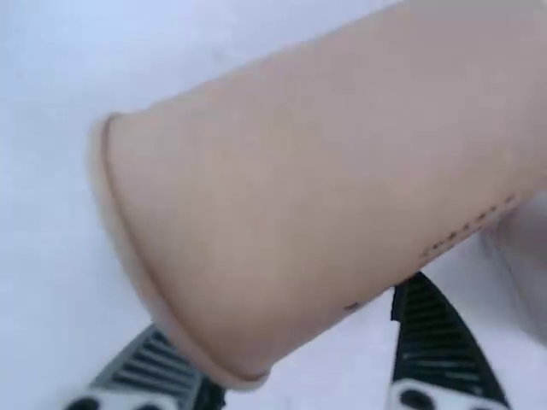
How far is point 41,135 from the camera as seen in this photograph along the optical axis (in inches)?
5.70

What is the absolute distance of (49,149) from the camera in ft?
0.479

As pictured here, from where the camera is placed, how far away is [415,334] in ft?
0.304

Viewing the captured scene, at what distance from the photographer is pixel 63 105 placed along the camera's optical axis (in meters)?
0.142

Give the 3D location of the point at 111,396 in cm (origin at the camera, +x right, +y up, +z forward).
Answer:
(-3.2, -3.8, 7.7)

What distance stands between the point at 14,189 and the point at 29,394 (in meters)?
0.093

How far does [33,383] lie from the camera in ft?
0.557

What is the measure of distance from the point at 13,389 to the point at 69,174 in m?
0.102

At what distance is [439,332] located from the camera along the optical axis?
93 mm

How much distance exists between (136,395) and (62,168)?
10.2 cm

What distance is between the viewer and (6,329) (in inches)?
6.38

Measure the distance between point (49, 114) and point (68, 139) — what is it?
0.011 meters

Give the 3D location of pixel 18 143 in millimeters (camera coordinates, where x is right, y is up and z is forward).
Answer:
(-96, 24, 145)

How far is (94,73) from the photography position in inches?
5.49

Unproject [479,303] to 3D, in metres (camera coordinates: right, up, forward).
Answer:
(0.076, -0.036, 0.144)

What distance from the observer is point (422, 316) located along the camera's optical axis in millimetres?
99
